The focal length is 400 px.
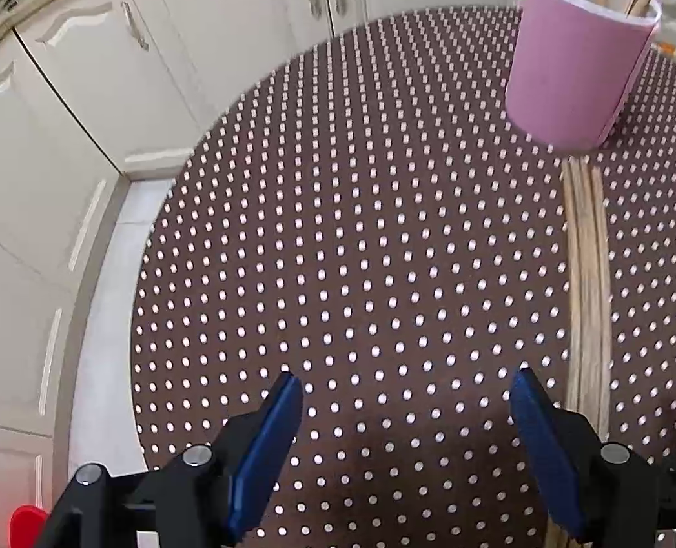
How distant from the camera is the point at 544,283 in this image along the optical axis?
192 mm

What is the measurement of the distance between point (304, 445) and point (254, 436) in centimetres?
10.2

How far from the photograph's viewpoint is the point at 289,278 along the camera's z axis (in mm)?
219

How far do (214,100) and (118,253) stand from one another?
61.6cm

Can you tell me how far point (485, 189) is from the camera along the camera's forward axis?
22.1 centimetres

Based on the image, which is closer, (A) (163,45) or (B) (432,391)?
(B) (432,391)

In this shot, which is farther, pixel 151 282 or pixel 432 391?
pixel 151 282

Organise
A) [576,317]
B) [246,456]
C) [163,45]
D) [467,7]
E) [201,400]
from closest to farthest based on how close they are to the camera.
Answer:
[246,456] → [576,317] → [201,400] → [467,7] → [163,45]

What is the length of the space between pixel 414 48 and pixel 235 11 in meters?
0.55

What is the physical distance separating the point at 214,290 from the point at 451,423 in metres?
0.15

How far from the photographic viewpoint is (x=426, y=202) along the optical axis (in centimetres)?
22.3

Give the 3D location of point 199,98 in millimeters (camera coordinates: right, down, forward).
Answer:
(-354, -424, 876)

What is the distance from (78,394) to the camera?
101.2 centimetres

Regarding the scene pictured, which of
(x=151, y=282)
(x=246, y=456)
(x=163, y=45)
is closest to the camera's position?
(x=246, y=456)

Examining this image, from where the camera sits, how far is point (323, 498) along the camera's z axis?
0.17 meters

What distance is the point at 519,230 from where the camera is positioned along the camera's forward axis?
207 millimetres

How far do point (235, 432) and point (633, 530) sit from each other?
8.9 cm

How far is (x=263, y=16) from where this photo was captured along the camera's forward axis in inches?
25.63

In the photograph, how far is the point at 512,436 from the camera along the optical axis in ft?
0.54

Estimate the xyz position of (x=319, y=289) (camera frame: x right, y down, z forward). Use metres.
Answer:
(-0.010, 0.008, 0.213)

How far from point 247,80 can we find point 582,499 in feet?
3.07

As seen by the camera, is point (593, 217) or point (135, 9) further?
point (135, 9)

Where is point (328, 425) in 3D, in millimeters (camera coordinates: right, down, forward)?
(-6, 73, 183)
